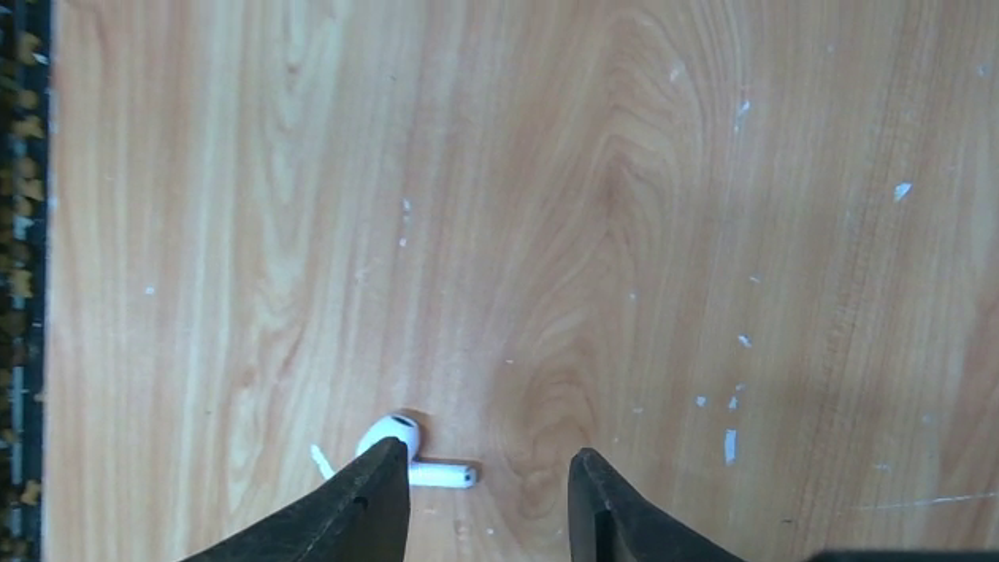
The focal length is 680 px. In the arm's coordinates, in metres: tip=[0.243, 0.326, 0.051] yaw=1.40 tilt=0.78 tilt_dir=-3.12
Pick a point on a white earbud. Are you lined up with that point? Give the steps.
White earbud: at (428, 475)
Spot straight below the gripper: (517, 429)
Gap right in the image ≈ -0.025 m
Gap up in the image ≈ -0.012 m
Image right, in the arm's axes = (cos(yaw), sin(yaw)) = (cos(1.40), sin(1.40)) = (0.170, 0.985)
Image up, in the arm's axes = (-sin(yaw), cos(yaw)) = (-0.985, 0.170)
Move = gap right × image right + gap up × image up = -0.025 × (0.170, 0.985) + (-0.012) × (-0.985, 0.170) = (0.008, -0.027) m
Target = tip + move = (0.243, 0.326) + (0.008, -0.027) = (0.251, 0.299) m
Distance to move = √(0.008² + (-0.027)²) = 0.028 m
Lined up (within 0.02 m)? 0.028 ≥ 0.02, so no
